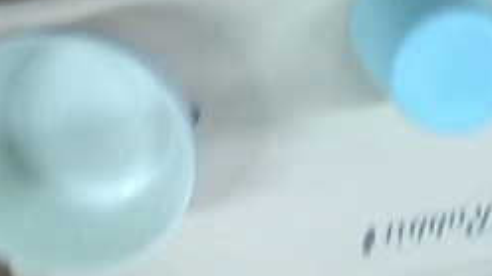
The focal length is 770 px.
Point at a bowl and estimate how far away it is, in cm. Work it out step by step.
Location: (60, 151)
Endpoints: (60, 32), (60, 271)
Apparent span = 271 - 32 = 239 px
Real span: about 11.4 cm
Depth = focal length * real span / apparent span = 770 * 11.4 / 239 = 36.7 cm
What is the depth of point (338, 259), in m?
0.440
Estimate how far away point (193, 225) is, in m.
0.427
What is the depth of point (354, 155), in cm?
42.1
